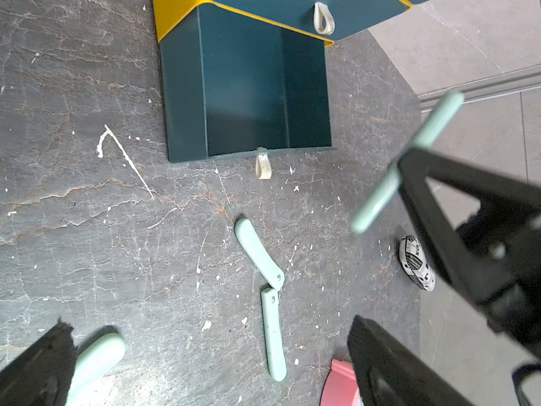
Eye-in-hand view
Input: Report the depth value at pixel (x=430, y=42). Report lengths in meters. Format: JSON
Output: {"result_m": 0.647}
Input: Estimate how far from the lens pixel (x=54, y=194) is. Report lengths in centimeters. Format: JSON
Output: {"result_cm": 17.6}
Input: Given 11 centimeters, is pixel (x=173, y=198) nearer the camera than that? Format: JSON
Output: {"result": false}
